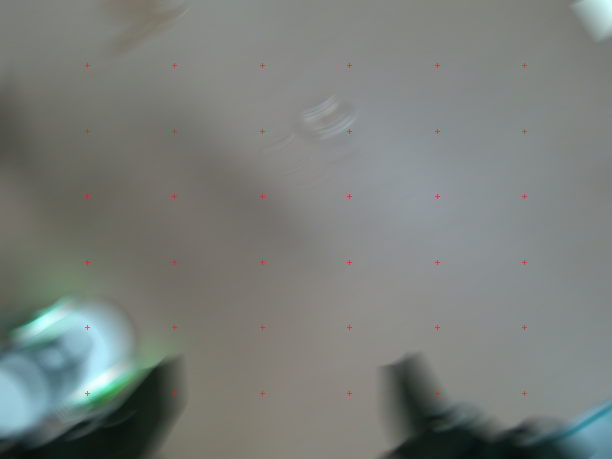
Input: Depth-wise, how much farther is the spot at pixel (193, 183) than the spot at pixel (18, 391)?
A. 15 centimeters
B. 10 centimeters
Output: A
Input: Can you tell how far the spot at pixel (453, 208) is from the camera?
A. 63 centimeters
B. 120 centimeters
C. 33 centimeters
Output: A
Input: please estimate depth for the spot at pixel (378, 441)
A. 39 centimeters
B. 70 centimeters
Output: B
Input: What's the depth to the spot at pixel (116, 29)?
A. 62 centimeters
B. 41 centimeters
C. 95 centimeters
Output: A
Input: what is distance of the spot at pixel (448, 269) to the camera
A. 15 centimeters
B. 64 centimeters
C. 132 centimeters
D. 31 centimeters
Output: B
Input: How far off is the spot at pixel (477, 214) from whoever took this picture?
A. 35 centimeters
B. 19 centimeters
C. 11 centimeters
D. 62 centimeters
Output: D
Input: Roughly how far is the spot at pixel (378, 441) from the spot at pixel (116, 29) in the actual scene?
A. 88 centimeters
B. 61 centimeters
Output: A
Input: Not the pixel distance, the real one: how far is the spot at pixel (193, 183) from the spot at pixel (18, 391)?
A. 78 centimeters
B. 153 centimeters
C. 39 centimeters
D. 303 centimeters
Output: C
